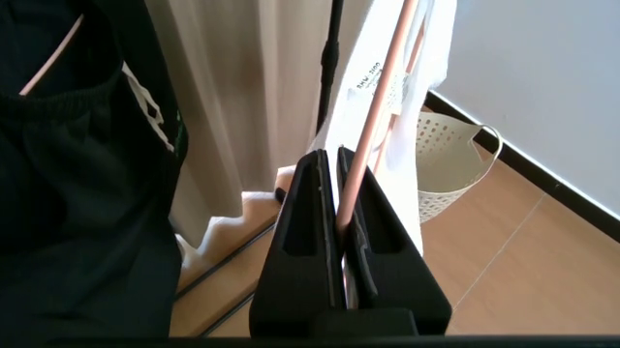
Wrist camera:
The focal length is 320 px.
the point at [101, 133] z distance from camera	307 mm.
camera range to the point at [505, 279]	1197 mm.
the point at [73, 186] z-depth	289 mm.
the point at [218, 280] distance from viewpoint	1141 mm.
